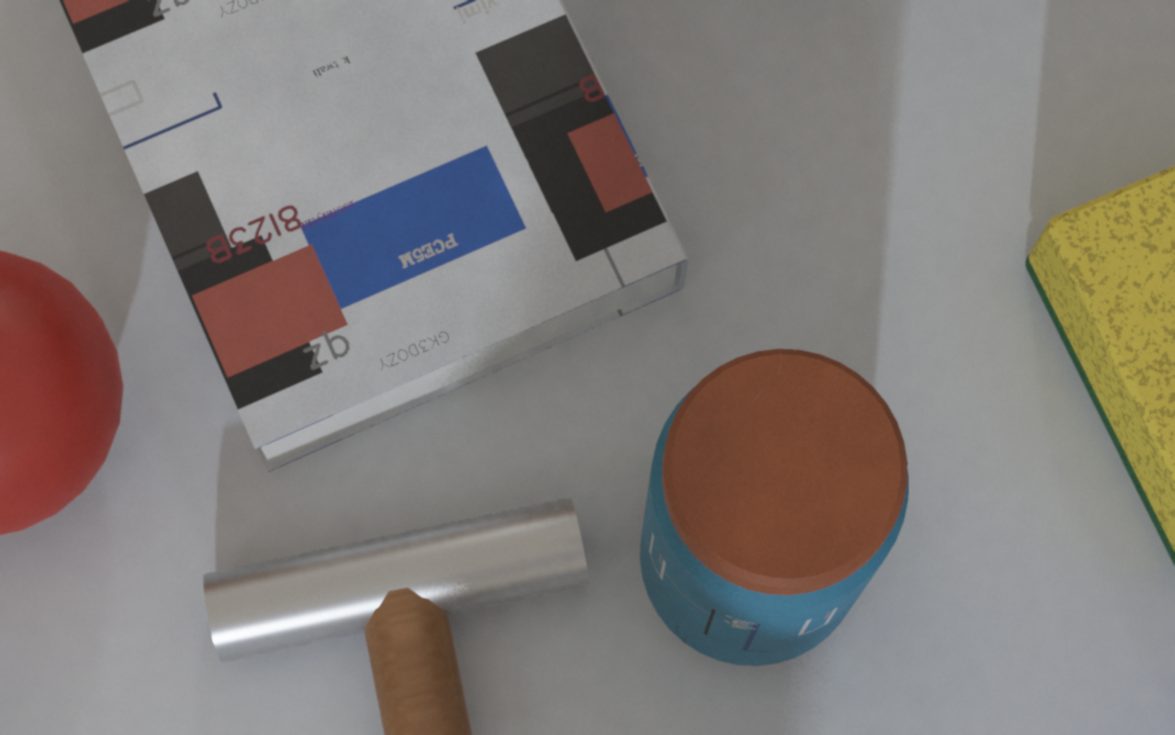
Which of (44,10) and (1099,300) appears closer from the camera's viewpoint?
(1099,300)

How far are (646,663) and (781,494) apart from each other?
0.451 ft

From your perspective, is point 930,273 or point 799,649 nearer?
point 799,649

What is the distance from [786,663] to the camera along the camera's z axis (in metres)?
0.736

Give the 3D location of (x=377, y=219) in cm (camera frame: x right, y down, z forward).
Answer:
(-6.2, -4.4, 73.6)

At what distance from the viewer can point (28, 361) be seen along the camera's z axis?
0.683 metres

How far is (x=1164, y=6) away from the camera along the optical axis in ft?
2.591

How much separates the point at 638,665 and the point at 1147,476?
16.1 cm

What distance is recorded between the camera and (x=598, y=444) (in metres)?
0.753

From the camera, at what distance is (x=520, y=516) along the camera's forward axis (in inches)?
28.47

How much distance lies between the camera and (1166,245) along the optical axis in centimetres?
72.7

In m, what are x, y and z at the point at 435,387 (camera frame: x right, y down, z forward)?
(-0.046, 0.006, 0.752)

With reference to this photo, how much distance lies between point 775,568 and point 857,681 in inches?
5.39

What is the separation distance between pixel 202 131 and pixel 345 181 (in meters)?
0.046

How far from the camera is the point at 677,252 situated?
0.734m

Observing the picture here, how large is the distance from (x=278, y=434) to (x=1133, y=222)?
25.8cm

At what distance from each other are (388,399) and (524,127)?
91 millimetres

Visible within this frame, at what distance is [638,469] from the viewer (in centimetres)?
75.1

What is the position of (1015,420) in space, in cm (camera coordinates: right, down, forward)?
(13.1, 1.6, 75.5)

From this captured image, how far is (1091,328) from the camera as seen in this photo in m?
0.728
